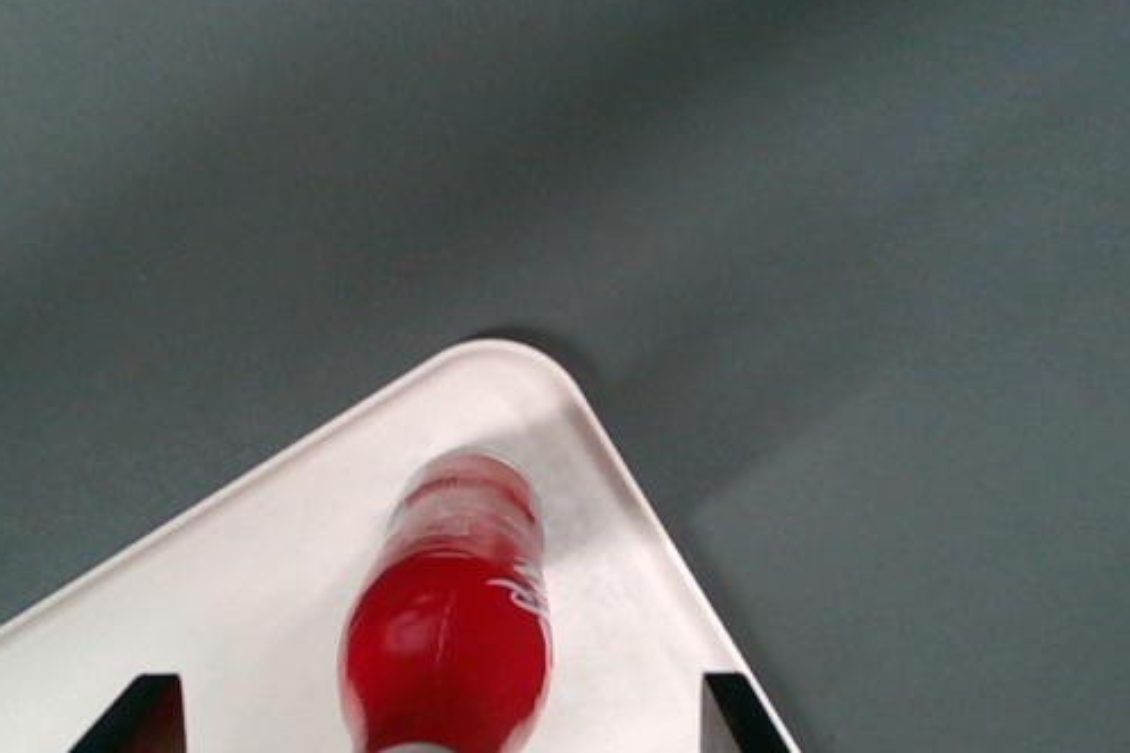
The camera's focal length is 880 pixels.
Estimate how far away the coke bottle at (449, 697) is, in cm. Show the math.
Actual size ≈ 4.3 cm
Edges: (342, 689), (539, 704)
Size in the image = √((539 - 342)² + (704 - 689)²) = 198 px
Distance = focal length × actual size / size in the image = 880 × 4.3 / 198 = 19.1 cm
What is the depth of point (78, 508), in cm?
31.4
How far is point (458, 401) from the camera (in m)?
0.305
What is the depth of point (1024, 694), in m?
0.324
